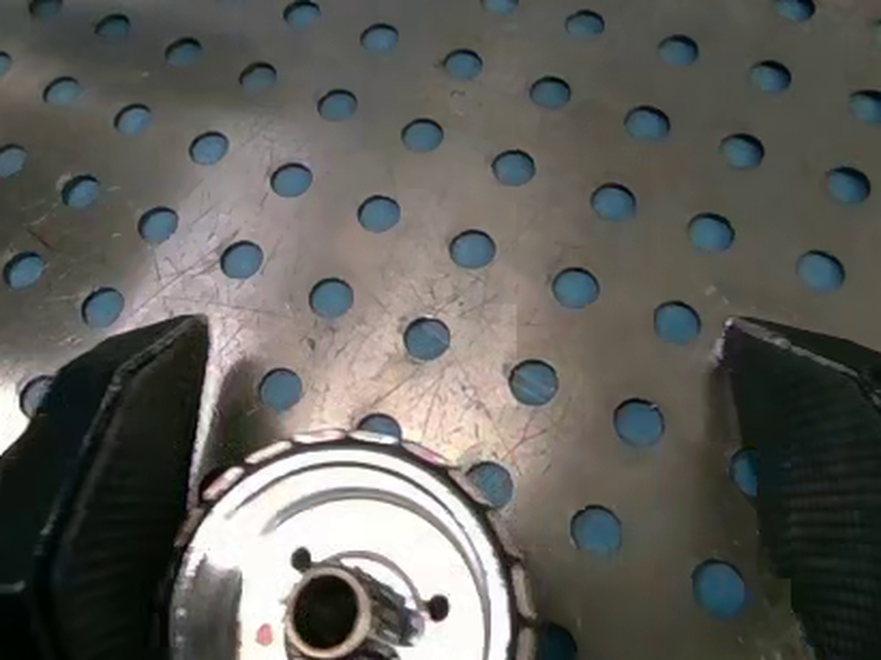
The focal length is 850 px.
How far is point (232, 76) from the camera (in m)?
0.14
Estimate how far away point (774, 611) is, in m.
0.10
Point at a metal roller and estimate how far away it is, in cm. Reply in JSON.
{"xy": [348, 616], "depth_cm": 8.1}
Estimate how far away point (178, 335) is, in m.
0.10
